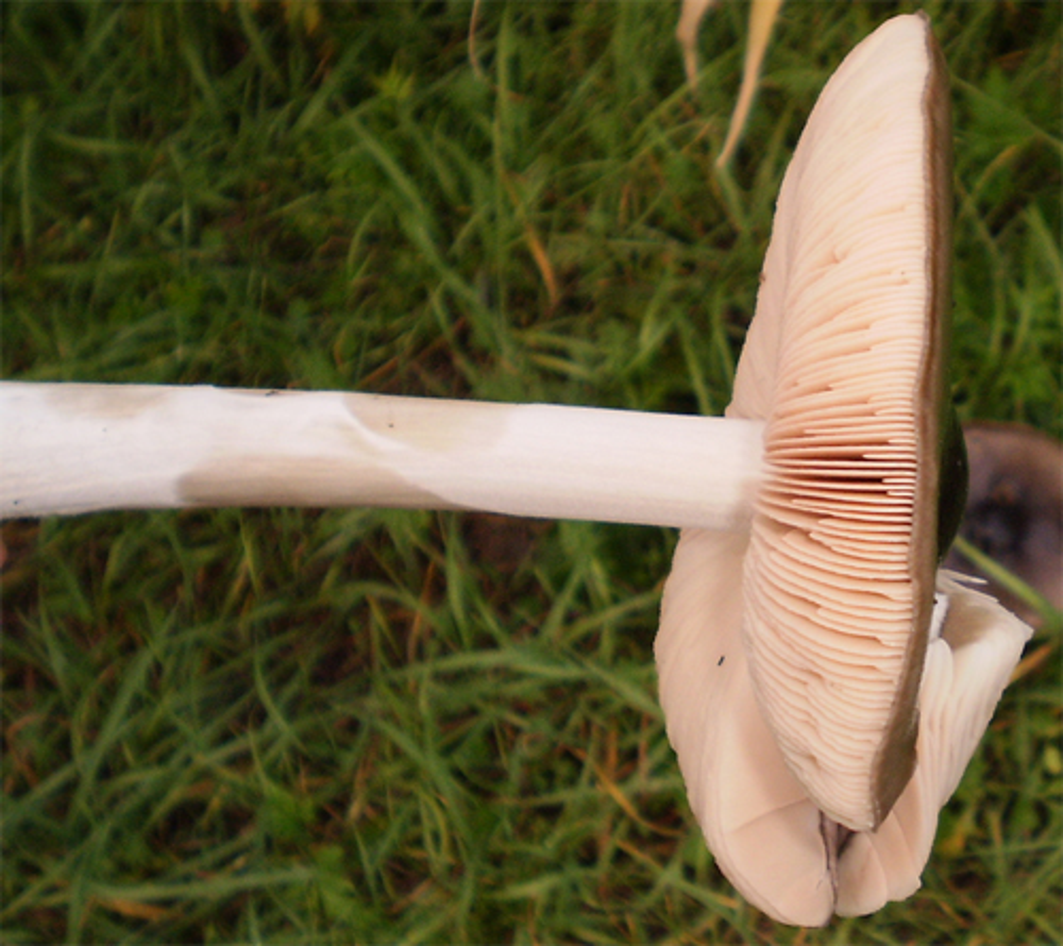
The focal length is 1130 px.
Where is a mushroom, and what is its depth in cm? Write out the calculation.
Position in the image: (842, 526)
Edge pixels: (804, 921), (881, 28)
Size in the image = √((881 − 804)² + (921 − 28)²) = 896 px
True size ≈ 10.5 cm
Depth = focal length × true size ÷ size in the image = 1130 × 10.5 ÷ 896 = 13.2 cm
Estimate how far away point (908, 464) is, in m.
0.120
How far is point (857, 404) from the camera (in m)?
0.125
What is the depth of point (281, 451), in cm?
15.0
